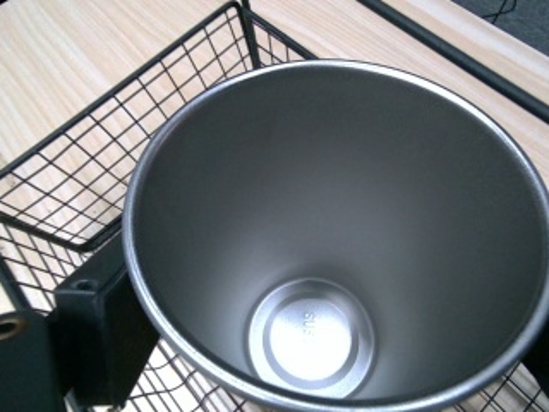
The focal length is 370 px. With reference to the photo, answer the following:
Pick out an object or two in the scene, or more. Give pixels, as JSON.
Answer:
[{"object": "cup", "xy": [337, 232]}]

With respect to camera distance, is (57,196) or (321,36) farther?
(321,36)

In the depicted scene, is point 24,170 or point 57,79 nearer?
point 24,170

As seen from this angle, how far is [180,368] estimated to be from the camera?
0.618 feet

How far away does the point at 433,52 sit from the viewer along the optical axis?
9.64 inches

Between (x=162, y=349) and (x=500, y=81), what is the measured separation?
0.828ft

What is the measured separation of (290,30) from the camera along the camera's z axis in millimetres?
267

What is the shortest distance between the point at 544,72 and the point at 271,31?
0.603 ft

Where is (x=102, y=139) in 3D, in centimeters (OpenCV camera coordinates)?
(-11.5, -4.4, 25.1)

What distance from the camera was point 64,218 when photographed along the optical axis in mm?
231

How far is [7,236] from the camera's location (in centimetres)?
23.2

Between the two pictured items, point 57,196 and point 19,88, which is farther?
point 19,88

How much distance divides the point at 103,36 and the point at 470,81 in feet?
0.877

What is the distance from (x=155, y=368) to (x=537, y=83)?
0.279m

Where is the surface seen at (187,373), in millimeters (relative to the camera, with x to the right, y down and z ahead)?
(-43, 84, 187)

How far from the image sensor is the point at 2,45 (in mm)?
298

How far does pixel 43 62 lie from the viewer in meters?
0.286

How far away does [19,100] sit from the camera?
274 mm
